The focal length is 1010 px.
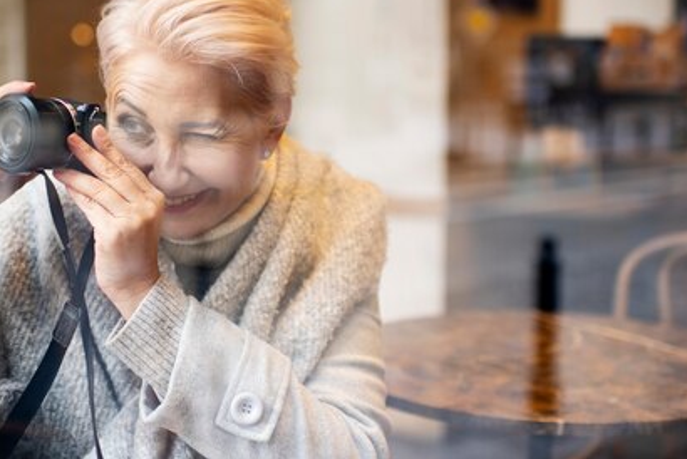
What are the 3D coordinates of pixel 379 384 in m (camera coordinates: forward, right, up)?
(1.06, 0.04, -0.16)

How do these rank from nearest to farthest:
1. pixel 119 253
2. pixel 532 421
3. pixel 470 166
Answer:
pixel 119 253, pixel 532 421, pixel 470 166

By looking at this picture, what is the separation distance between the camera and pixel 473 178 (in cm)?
682

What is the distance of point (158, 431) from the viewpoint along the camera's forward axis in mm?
941

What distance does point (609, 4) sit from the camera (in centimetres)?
574

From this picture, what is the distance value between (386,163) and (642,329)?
3.38 meters

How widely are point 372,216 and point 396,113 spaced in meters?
4.15

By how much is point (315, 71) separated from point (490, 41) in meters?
3.13

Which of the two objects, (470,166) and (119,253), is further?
(470,166)

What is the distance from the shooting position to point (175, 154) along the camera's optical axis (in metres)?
0.91

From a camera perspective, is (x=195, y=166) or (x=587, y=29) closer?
(x=195, y=166)

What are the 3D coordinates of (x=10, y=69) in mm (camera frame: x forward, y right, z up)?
(1122, -377, 181)

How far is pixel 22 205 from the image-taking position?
965 millimetres

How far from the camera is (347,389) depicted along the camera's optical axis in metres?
1.01

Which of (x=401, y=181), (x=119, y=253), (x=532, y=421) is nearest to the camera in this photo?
(x=119, y=253)

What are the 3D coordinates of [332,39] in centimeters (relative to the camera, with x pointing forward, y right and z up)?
(407, -4, 77)

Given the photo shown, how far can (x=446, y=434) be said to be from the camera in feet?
10.6

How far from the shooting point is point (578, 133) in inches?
251

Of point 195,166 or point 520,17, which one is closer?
point 195,166

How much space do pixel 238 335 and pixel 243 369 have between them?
0.03 meters

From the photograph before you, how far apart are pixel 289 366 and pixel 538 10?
5.96 m

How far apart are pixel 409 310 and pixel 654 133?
111 inches

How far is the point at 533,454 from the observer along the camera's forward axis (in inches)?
84.9
